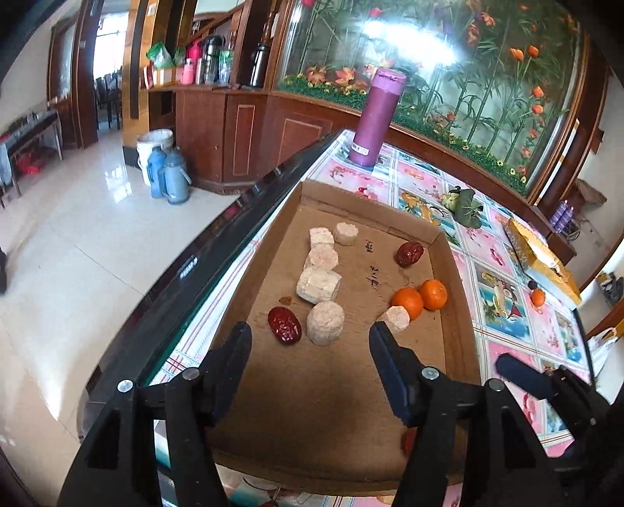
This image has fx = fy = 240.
In the real world, how wide is the red date? Tell me briefly.
Answer: Around 21 millimeters across.
Find which of the open cardboard tray and the table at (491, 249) lies farther from the camera. Answer in a sentence.
Answer: The table lies farther out.
So how long's the red date? Tell me briefly.
Answer: About 31 millimeters, I think.
